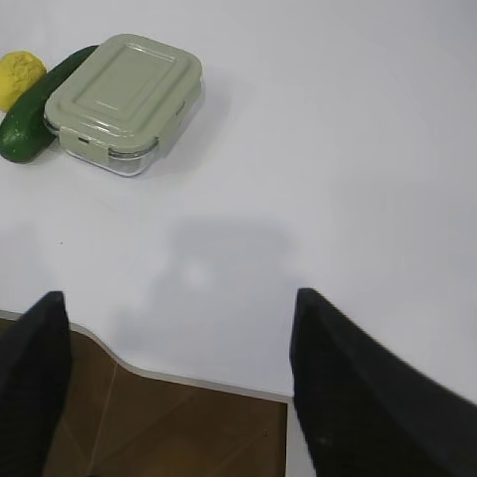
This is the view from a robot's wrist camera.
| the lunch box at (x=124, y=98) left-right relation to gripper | left |
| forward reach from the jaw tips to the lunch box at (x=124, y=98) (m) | 0.318 |
